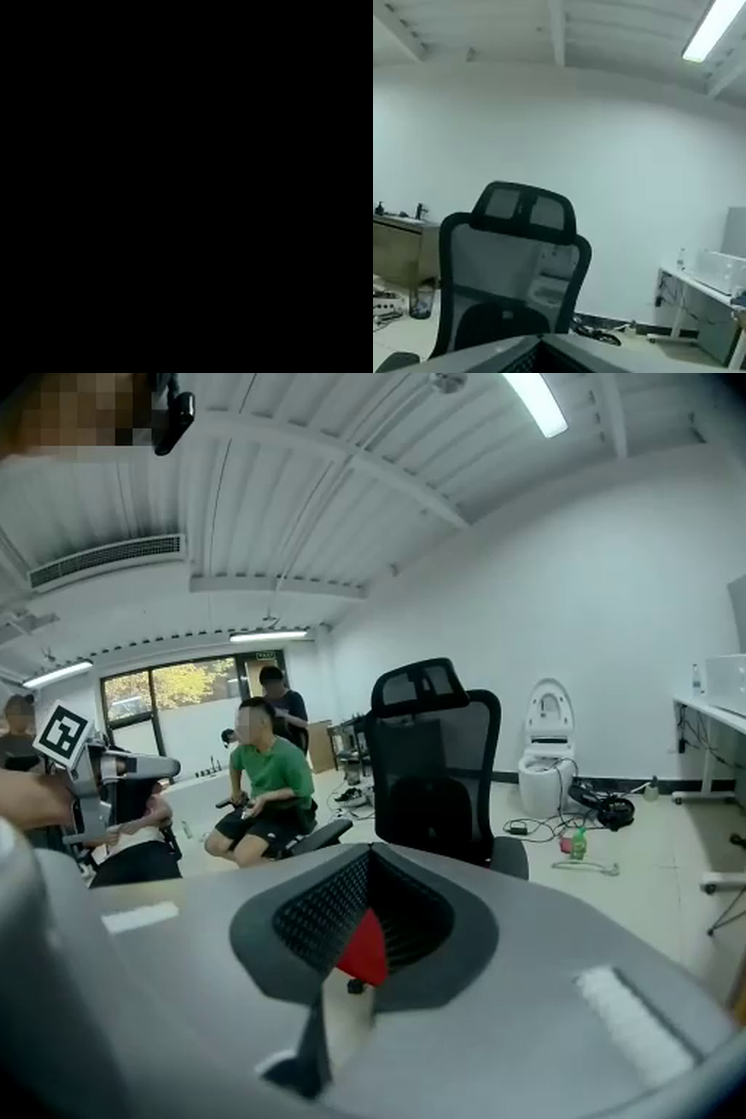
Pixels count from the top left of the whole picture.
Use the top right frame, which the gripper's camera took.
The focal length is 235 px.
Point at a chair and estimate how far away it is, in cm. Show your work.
Location: (510, 265)
Edges: (440, 267), (583, 277)
Size in the image = sqrt((583 - 440)^2 + (277 - 267)^2) = 143 px
Real size: about 46.1 cm
Distance from the camera = focal length * real size / size in the image = 235 * 46.1 / 143 = 75.8 cm
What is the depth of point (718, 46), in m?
1.500
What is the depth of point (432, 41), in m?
2.236
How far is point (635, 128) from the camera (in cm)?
214.4
